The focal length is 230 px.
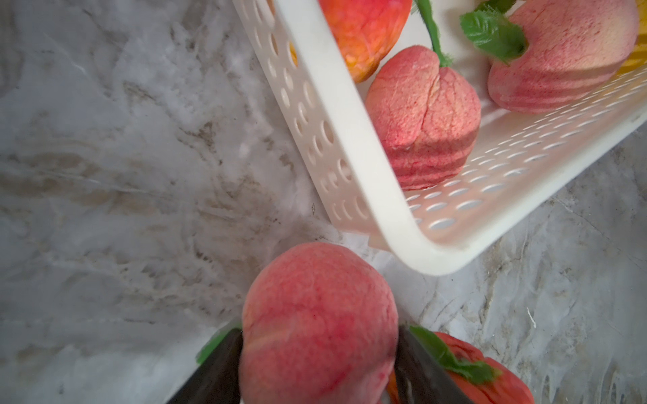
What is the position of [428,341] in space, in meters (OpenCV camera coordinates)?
(0.054, 0.062, 0.114)

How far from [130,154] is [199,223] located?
45 millimetres

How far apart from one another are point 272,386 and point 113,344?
0.311 feet

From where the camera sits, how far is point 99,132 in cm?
10.9

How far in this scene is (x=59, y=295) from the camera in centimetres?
10.1

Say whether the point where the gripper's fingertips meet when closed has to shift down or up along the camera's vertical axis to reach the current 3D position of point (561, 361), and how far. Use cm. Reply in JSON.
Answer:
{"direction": "down", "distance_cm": 7.0}

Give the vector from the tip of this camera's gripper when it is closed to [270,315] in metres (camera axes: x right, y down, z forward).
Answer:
(-0.015, -0.020, -0.026)

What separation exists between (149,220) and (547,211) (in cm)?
29.8

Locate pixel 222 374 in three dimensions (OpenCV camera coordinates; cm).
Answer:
(-3.1, 4.9, 7.2)

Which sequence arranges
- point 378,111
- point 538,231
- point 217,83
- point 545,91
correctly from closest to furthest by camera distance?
point 378,111
point 217,83
point 545,91
point 538,231

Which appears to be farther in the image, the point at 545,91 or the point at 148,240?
the point at 545,91

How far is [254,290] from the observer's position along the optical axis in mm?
77

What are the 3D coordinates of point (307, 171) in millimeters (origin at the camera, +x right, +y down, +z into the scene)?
(-7, -22, 137)

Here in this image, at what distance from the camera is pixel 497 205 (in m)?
0.076

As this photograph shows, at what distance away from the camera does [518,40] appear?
0.149 metres

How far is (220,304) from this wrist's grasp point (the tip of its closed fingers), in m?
0.058

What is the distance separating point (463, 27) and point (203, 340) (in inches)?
9.76

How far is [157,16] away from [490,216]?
17.6 centimetres

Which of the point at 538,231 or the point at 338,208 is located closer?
the point at 338,208

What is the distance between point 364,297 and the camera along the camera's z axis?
72 millimetres

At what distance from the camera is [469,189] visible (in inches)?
3.92

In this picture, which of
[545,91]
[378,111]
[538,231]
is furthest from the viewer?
[538,231]

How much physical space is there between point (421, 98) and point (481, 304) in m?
0.155

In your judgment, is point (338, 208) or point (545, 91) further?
point (545, 91)

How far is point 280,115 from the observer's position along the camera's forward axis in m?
0.134

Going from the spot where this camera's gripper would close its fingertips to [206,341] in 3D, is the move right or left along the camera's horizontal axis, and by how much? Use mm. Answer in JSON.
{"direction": "left", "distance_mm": 58}

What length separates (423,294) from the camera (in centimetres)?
15.7
